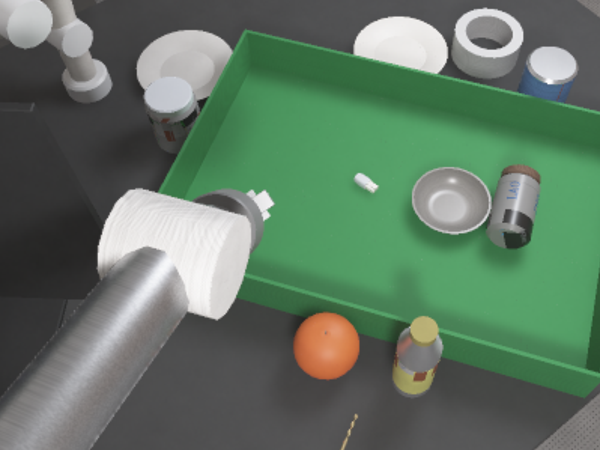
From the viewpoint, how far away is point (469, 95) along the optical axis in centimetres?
104.0

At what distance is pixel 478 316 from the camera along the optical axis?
0.91 metres

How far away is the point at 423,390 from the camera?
843 millimetres

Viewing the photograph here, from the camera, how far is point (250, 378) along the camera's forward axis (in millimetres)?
887

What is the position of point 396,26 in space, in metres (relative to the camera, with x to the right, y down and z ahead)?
(0.164, -0.335, 1.177)

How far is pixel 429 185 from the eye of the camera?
1004mm

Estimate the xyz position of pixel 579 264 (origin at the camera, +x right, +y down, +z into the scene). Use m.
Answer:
(0.387, 0.054, 0.939)

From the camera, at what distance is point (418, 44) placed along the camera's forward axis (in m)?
1.16

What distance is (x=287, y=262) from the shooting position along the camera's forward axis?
3.167 ft

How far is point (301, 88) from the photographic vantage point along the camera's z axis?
1127 millimetres

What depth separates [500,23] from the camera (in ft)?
3.71

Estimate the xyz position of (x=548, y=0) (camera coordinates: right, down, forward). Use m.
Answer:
(0.439, -0.395, 1.209)
